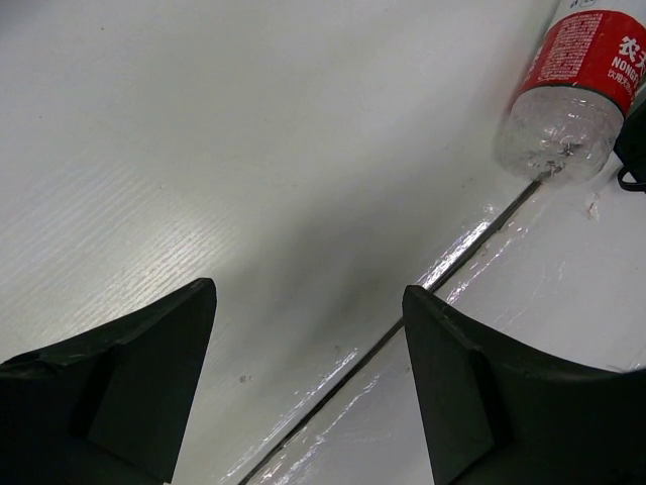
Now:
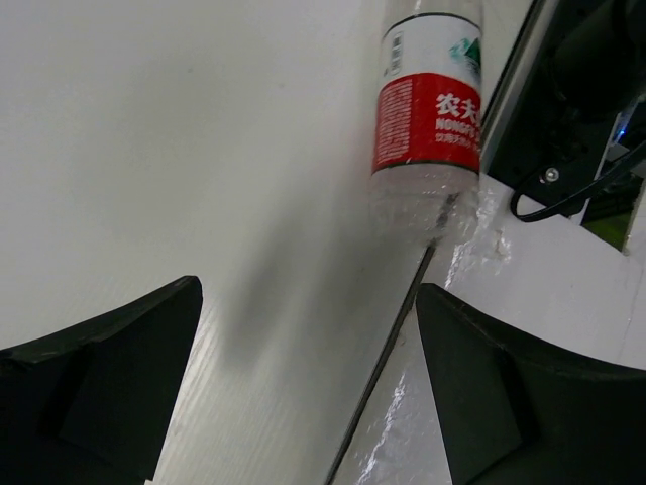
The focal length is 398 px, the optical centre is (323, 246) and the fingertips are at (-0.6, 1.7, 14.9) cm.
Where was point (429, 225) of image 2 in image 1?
[564, 149]
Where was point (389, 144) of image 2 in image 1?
[557, 66]
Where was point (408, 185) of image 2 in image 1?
[563, 106]
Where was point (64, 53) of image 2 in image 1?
out of view
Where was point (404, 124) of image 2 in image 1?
[580, 52]
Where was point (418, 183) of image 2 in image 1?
[574, 107]
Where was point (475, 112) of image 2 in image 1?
[644, 67]
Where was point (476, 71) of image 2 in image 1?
out of view
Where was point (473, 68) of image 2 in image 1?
out of view
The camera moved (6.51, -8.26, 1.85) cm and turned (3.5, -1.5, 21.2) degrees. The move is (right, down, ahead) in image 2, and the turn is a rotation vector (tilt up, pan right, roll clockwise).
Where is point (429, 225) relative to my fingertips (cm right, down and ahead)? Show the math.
Match in image 1: (564, 149)
Lens distortion: small
Corrected for the turn = (564, 149) rotated by (-3.5, 1.5, -21.2) degrees = (526, 91)
Parallax in y = 91 − 225 = -134 px
Pixels from centre = 91 − 246 = -155 px
Depth = (focal length × move down − pixels from centre × move ahead) ÷ parallax = (398 × (-8.26) − (-155) × 1.85) ÷ (-134) = (-3287.48 − (-286.75)) ÷ (-134) = -3000.73 ÷ (-134) = 22.4 cm
Right of the camera = (x − centre x) × depth ÷ focal length = (429 − 323) × 22.4 ÷ 398 = 6.0 cm
Down from the camera = (y − centre y) × depth ÷ focal length = (225 − 246) × 22.4 ÷ 398 = -1.2 cm
From the fingertips = (right, down, depth) − fingertips = (6.0, -1.2, 22.4) − (-0.6, 1.7, 14.9) = (6.6, -2.9, 7.5) cm
Between the fingers? no
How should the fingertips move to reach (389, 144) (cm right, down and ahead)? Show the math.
Match in image 1: (557, 66)
Lens distortion: small
Corrected for the turn = (557, 66) rotated by (-3.5, 1.5, -21.2) degrees = (488, 20)
Parallax in y = 20 − 144 = -124 px
Pixels from centre = 20 − 246 = -226 px
Depth = (focal length × move down − pixels from centre × move ahead) ÷ parallax = (398 × (-8.26) − (-226) × 1.85) ÷ (-124) = (-3287.48 − (-418.1)) ÷ (-124) = -2869.38 ÷ (-124) = 23.1 cm
Right of the camera = (x − centre x) × depth ÷ focal length = (389 − 323) × 23.1 ÷ 398 = 3.8 cm
Down from the camera = (y − centre y) × depth ÷ focal length = (144 − 246) × 23.1 ÷ 398 = -5.9 cm
From the fingertips = (right, down, depth) − fingertips = (3.8, -5.9, 23.1) − (-0.6, 1.7, 14.9) = (4.4, -7.6, 8.2) cm
Between the fingers? no
